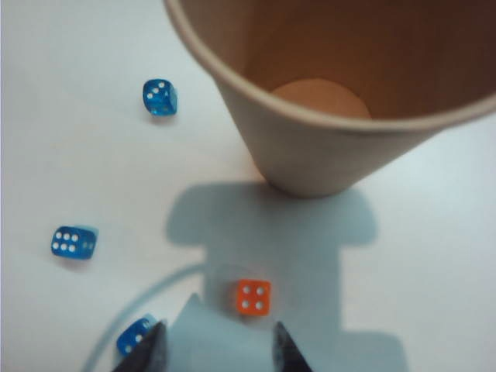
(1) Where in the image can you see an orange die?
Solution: <253, 296>
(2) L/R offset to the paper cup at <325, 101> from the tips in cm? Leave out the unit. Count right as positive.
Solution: 3.8
